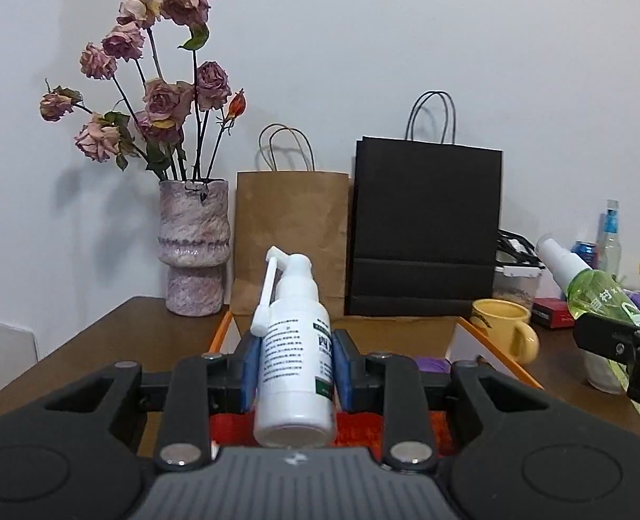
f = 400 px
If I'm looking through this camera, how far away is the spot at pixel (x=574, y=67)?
About 66.7 centimeters
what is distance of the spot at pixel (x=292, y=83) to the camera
About 69.3 centimeters
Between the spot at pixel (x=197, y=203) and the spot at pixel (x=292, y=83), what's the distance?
About 29.3 centimeters
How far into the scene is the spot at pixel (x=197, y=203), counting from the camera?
About 62.0 centimeters
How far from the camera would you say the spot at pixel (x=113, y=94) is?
About 69.6 centimeters
